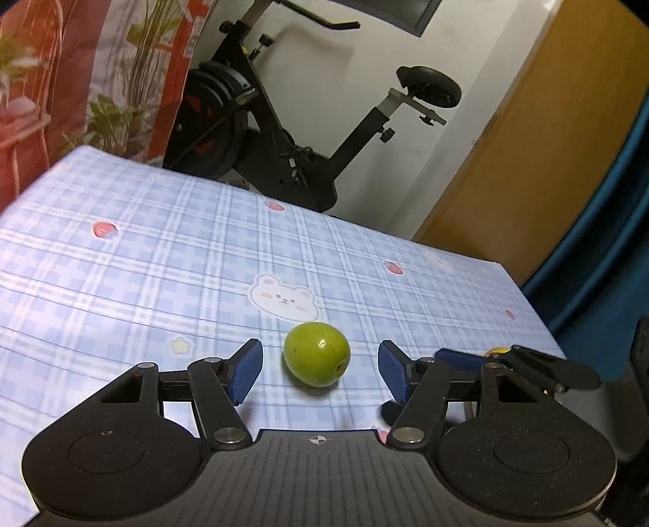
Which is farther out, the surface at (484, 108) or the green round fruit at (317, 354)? the surface at (484, 108)
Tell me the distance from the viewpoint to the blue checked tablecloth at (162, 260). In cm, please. approximately 24.7 centimeters
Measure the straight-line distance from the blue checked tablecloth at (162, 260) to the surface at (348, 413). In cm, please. approximately 20.3 centimeters
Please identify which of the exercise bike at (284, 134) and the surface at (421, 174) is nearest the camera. the exercise bike at (284, 134)
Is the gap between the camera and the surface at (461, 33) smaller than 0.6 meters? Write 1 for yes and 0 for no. 0
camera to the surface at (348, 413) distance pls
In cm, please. approximately 21.4 centimeters
